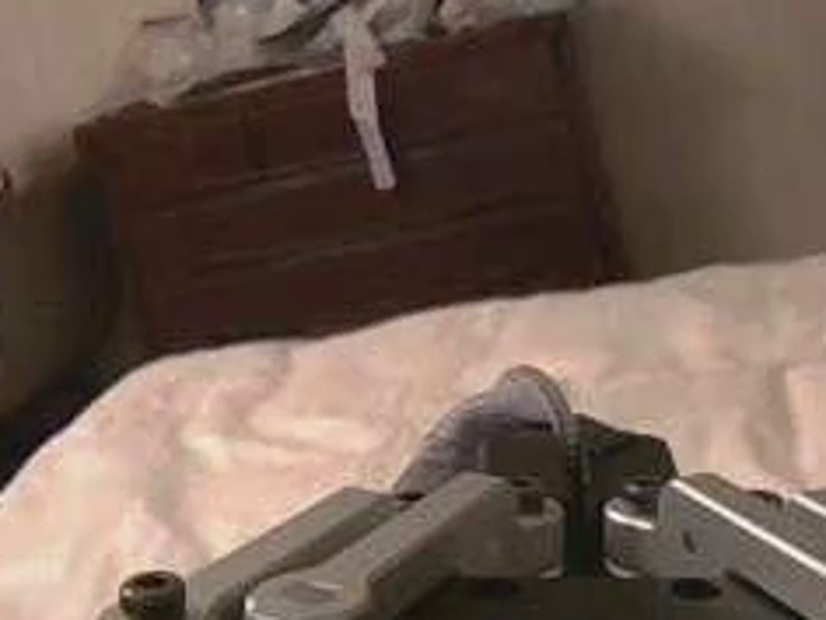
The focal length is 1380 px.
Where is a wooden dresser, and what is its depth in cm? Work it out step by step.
Location: (257, 229)
Edges: (121, 246), (593, 143)
Apparent size = sqrt((593 - 121)**2 + (246 - 143)**2) = 483 px
Real size ~ 113.3 cm
Depth = focal length * real size / apparent size = 1380 * 113.3 / 483 = 323.7 cm
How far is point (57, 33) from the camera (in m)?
3.700
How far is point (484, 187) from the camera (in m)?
3.123
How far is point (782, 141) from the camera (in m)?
3.552
